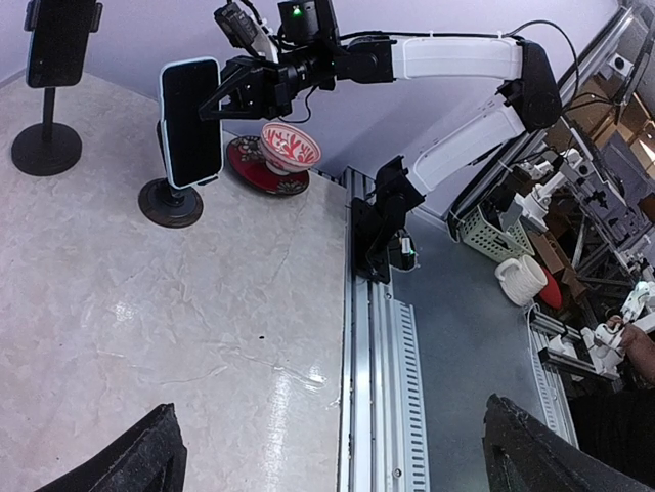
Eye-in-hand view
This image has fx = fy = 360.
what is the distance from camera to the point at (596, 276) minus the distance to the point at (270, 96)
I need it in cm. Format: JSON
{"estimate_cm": 260.3}
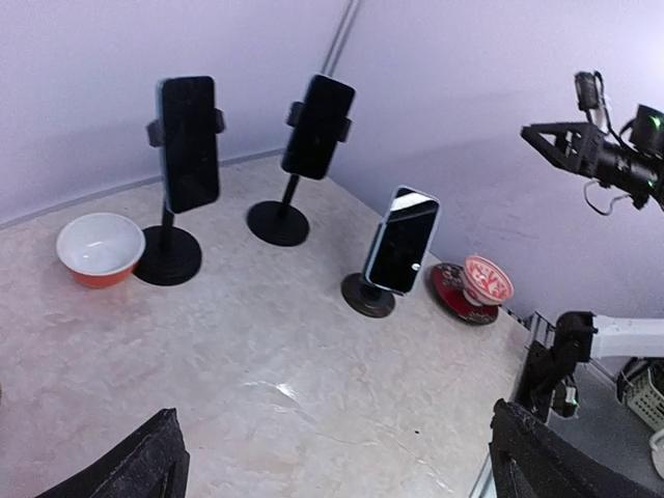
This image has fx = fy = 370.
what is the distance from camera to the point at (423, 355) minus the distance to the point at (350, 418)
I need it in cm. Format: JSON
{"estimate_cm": 12.2}
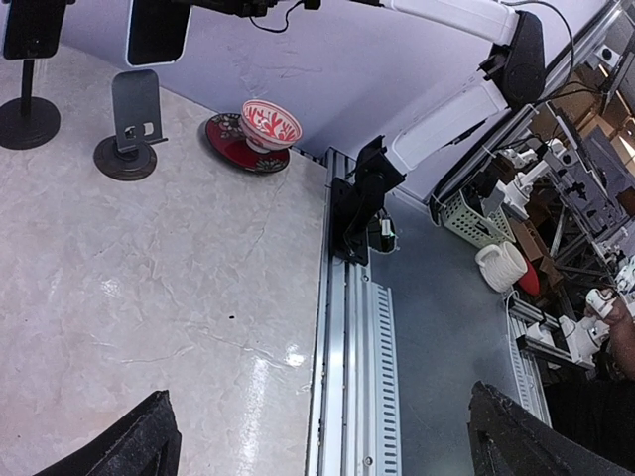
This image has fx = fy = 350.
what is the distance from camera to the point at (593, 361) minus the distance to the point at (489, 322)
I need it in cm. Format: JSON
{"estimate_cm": 10.1}
